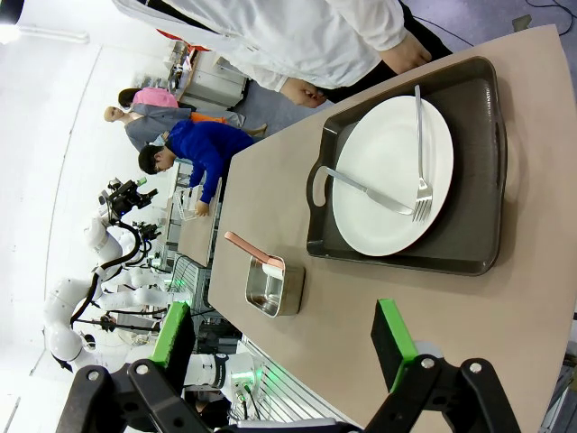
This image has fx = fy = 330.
> Distance to point (154, 55) exceeds distance to point (19, 322) by how much?
1.24 m
> Give the depth of point (342, 395) relative to the camera.
0.51 m
> dist point (359, 198) to point (154, 55)?
5.42 m
> Give an estimate of the distance between point (49, 177) and point (325, 154).
4.70 m
> What depth does the camera see point (96, 103) at?
4.13 m
